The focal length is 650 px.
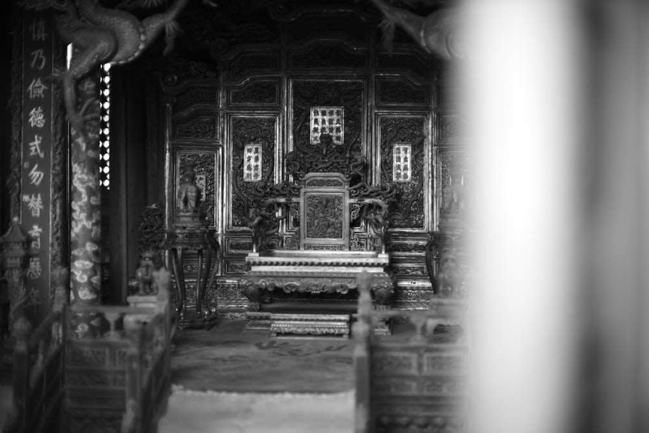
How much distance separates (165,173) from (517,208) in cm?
685

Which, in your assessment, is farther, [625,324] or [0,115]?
[0,115]

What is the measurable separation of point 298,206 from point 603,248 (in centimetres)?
647

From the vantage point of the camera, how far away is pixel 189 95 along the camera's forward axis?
746cm

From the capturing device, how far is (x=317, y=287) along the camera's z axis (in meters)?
6.31

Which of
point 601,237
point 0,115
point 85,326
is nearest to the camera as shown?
point 601,237

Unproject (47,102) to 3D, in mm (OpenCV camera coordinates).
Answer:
(-2293, -938, 5387)

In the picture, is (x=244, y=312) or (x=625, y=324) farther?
(x=244, y=312)

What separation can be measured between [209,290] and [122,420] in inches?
112

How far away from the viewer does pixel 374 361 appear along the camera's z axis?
4250mm

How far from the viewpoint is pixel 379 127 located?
7406 millimetres

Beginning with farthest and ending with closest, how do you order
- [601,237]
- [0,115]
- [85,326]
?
[0,115] > [85,326] > [601,237]

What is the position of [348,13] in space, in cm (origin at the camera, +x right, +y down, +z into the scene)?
(27, -228, 732)

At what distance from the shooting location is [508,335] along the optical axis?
0.96m

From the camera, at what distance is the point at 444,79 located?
729 cm

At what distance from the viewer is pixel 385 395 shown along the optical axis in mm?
4277

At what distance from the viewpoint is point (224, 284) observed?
739 cm

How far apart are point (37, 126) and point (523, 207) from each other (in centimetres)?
521

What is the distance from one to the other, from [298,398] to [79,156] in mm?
2643

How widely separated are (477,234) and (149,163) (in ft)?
22.7

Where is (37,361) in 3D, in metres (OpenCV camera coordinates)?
(-1.87, 0.94, 4.25)

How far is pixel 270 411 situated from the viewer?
14.2ft

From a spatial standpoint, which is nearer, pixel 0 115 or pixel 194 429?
pixel 194 429
